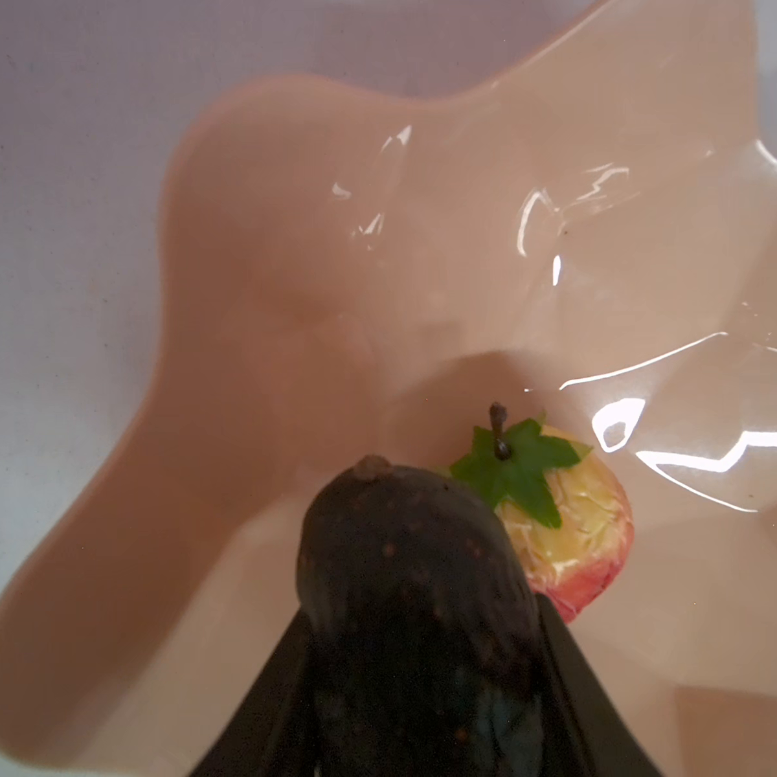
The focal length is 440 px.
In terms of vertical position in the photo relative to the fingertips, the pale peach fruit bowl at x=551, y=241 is further up.
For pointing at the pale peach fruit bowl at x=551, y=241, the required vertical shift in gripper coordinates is up.
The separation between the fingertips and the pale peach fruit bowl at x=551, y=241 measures 10.1 cm.
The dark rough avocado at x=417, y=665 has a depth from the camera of 6.3 cm.
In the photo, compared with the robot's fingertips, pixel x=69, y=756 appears lower.
